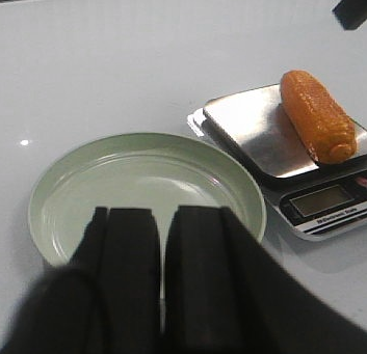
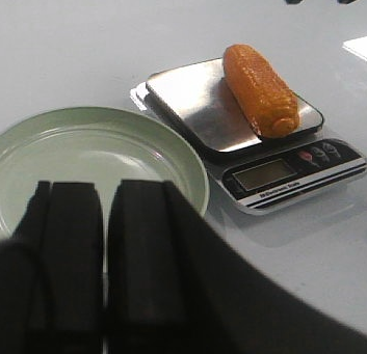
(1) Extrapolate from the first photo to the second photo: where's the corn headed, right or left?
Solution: left
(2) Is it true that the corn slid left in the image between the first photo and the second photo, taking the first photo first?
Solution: yes
